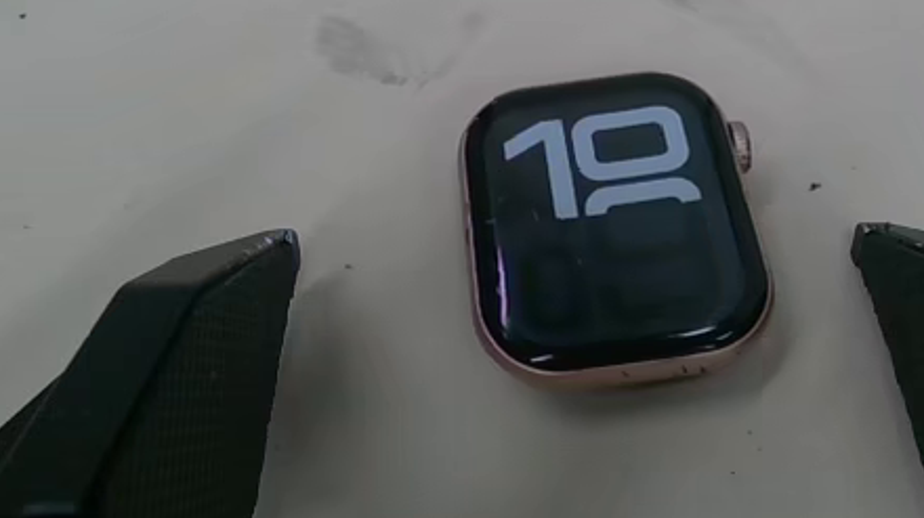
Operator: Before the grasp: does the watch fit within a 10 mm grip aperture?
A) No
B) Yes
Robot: A)
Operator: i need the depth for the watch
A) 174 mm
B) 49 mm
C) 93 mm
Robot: C)
